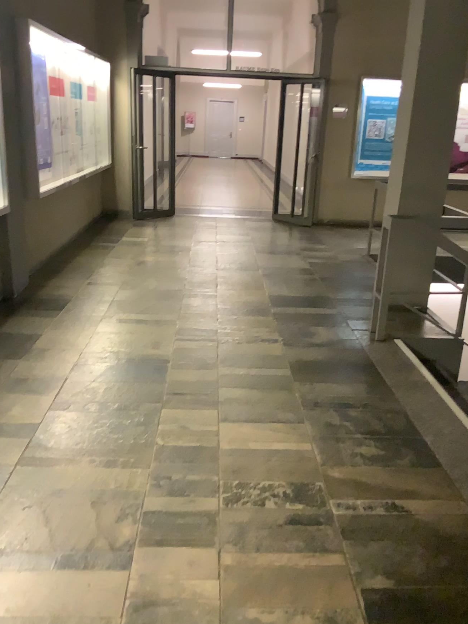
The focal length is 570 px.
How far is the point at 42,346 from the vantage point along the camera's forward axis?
12.5 feet

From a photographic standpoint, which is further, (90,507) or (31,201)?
(31,201)

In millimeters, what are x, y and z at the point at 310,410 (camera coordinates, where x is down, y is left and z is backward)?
(541, -420, -3126)

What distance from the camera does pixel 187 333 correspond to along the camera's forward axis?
4.17 metres

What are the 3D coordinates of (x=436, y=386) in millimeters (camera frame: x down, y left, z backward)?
(484, -1317, -3686)

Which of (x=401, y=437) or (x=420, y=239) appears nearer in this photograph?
(x=401, y=437)

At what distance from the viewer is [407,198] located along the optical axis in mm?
4619

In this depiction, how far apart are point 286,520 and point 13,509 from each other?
1067 millimetres

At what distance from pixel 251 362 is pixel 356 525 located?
1607 millimetres

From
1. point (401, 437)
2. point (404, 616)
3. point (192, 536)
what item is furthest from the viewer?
point (401, 437)

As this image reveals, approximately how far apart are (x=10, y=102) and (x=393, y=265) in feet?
10.7

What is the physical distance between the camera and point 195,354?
3.80 m

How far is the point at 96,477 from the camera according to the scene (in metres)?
2.46

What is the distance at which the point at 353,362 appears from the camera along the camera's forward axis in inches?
150

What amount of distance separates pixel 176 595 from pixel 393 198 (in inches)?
144

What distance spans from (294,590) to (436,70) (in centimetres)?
396

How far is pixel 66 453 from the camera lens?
2624 millimetres

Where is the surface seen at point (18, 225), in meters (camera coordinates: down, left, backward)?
(-0.70, 1.74, -4.59)

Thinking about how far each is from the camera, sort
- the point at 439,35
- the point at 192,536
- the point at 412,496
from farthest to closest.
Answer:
the point at 439,35 > the point at 412,496 > the point at 192,536

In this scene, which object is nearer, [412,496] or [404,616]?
[404,616]

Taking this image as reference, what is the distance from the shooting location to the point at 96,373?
3.46 m

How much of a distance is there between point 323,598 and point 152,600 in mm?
561

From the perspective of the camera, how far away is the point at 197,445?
8.98ft
